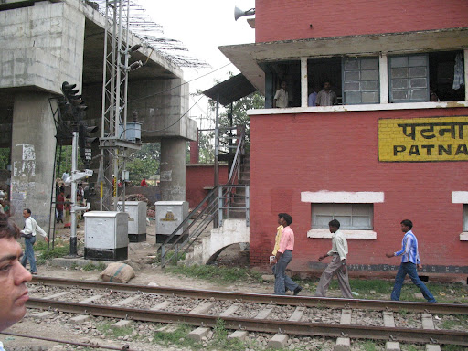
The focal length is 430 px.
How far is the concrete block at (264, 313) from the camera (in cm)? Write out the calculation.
Opposite edges: (255, 317), (273, 307)
Physical span ≈ 35.1 cm
Apparent span = √((273 - 255)² + (317 - 307)²) = 21 px
Distance from the camera = focal length · physical span / apparent span = 430 · 35.1 / 21 = 718.7 cm
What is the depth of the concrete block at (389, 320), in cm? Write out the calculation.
Opposite edges: (388, 311), (388, 327)
Physical span ≈ 25.5 cm
Apparent span = 327 - 311 = 16 px
Distance from the camera = focal length · physical span / apparent span = 430 · 25.5 / 16 = 685.3 cm
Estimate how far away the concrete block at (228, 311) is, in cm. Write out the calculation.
Opposite edges: (221, 316), (237, 304)
Physical span ≈ 34.3 cm
Apparent span = √((237 - 221)² + (316 - 304)²) = 20 px
Distance from the camera = focal length · physical span / apparent span = 430 · 34.3 / 20 = 737.4 cm
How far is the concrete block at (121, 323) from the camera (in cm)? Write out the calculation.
Opposite edges: (110, 325), (131, 321)
Physical span ≈ 33.9 cm
Apparent span = √((131 - 110)² + (325 - 321)²) = 21 px
Distance from the camera = focal length · physical span / apparent span = 430 · 33.9 / 21 = 694.1 cm
